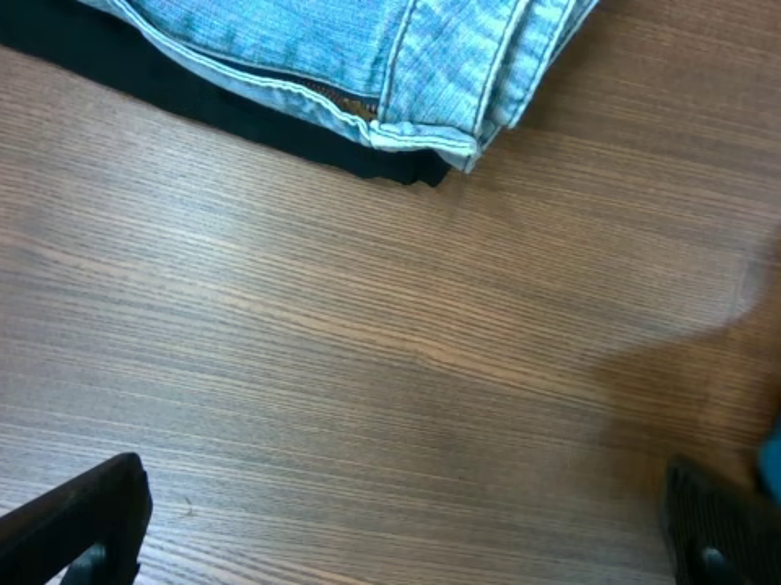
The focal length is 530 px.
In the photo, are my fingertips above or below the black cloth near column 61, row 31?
below
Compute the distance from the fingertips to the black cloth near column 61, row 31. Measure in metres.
0.268
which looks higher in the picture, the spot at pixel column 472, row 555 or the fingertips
the fingertips
